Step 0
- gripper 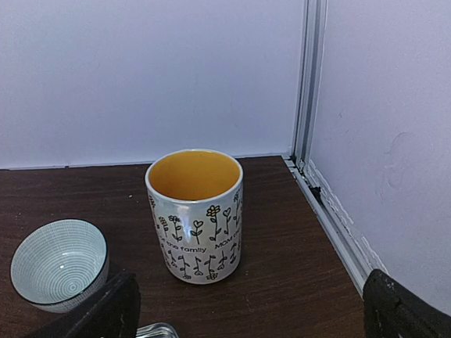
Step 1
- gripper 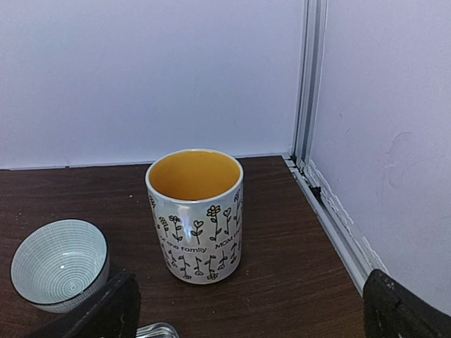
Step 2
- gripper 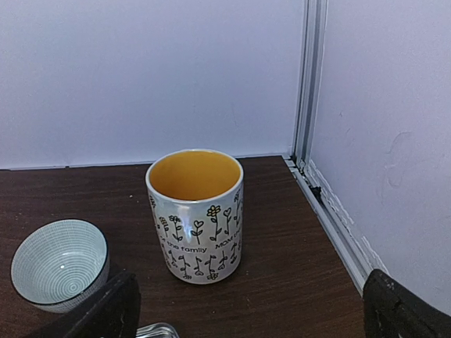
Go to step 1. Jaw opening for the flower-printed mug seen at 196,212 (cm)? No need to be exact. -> 8
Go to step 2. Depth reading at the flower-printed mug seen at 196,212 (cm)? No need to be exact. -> 20
